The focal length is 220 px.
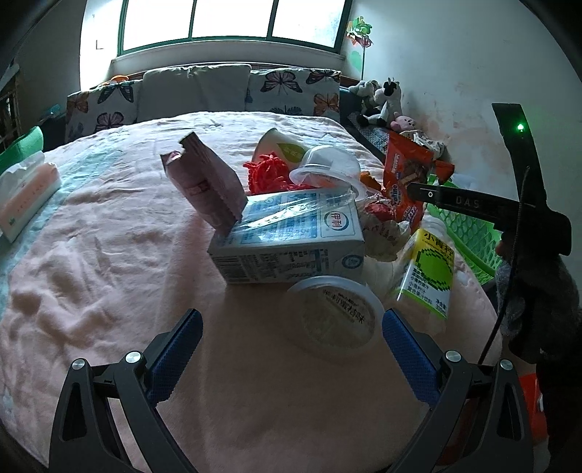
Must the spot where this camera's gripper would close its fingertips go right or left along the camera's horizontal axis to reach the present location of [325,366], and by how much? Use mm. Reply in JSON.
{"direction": "right", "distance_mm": 25}

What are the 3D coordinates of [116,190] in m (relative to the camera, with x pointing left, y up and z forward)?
(0.241, 0.079, 0.236)

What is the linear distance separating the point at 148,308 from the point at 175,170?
0.357ft

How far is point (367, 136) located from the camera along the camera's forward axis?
46.45 inches

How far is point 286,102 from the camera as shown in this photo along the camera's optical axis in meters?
1.006

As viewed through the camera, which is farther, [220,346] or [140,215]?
[140,215]

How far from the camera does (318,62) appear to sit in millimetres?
1482

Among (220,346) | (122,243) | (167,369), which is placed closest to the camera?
(167,369)

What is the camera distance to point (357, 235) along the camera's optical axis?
0.441 feet

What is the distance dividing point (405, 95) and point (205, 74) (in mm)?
1186

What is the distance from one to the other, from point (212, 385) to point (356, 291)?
4.34 inches

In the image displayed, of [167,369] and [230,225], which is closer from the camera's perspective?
[167,369]

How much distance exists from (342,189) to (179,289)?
15.3cm

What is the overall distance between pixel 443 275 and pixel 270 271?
150 mm

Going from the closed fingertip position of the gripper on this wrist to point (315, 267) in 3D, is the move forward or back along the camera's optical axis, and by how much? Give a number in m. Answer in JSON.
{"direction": "forward", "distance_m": 0.021}

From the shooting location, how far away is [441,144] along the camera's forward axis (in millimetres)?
897

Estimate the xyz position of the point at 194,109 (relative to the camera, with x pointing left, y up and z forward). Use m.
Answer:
(0.474, 0.683, 0.881)

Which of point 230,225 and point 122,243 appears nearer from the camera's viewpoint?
point 230,225

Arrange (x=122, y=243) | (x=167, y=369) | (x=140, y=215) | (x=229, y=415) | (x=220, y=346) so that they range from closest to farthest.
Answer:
(x=167, y=369) → (x=229, y=415) → (x=220, y=346) → (x=122, y=243) → (x=140, y=215)

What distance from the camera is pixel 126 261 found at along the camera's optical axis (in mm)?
171

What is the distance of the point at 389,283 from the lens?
0.654 feet

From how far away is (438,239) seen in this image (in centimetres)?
19.7

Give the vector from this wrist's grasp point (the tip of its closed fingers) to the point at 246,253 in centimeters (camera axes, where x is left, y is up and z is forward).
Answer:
(2.8, 3.1, 1.6)

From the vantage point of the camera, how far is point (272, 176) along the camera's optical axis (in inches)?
7.92

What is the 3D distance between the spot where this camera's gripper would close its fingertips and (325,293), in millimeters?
23

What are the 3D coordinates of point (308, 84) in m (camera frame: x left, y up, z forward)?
(-0.099, 0.895, 0.990)

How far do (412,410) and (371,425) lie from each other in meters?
0.039
